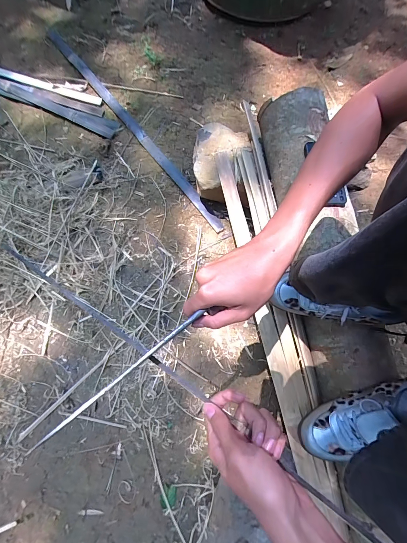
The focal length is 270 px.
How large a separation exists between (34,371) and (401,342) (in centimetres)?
107.9

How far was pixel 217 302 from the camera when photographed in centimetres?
28.7

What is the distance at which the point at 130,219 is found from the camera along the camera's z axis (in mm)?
888

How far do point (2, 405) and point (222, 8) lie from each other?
1.610 metres

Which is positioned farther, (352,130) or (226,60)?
(226,60)

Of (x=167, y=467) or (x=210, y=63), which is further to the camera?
(x=210, y=63)

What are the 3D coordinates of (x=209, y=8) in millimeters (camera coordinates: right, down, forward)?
(24, -1107, 1124)

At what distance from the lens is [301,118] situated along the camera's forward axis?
652mm

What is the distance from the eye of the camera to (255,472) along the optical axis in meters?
0.219

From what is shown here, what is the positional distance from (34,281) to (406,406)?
37.19 inches

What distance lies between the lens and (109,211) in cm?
89.0

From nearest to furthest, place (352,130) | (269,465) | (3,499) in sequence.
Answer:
(269,465)
(352,130)
(3,499)

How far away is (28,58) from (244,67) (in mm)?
859

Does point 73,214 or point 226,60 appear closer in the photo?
point 73,214

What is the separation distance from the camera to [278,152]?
26.88 inches

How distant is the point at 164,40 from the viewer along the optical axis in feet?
3.588

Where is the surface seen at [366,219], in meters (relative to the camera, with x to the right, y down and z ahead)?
(0.530, -0.168, 0.870)

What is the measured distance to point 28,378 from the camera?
2.508ft

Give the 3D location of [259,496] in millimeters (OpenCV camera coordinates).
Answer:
(44, 177, 210)

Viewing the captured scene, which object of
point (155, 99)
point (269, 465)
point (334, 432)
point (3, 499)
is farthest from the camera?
point (155, 99)

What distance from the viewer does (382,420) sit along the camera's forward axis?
1.408 feet

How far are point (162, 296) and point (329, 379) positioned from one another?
494 millimetres

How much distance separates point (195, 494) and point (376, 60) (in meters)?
1.565
